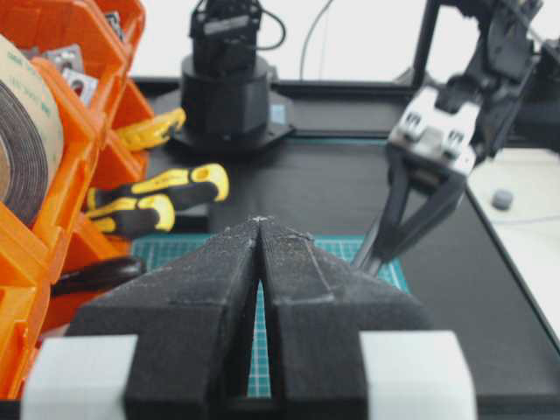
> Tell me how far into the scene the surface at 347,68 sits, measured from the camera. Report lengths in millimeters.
1427
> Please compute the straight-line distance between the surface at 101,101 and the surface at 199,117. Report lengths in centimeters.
31
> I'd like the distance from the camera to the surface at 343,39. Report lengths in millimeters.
1394
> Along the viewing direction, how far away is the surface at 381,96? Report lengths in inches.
36
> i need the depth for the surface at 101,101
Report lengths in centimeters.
43
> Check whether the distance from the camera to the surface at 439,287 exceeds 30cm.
Yes.
